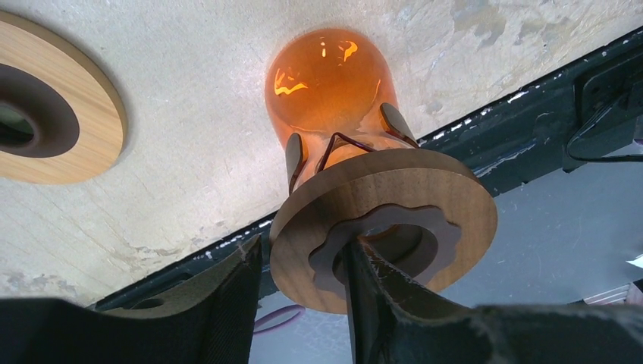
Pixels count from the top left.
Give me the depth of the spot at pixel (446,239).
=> Its depth is about 14 cm.
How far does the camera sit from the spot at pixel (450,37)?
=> The spot at pixel (450,37) sits about 23 cm away.
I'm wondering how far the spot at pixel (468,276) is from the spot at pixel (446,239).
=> The distance is about 37 cm.
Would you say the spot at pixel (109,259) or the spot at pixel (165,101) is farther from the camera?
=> The spot at pixel (109,259) is more distant.
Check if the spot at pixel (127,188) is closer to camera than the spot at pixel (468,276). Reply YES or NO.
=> YES
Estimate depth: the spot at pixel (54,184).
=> Estimated at 24 cm.
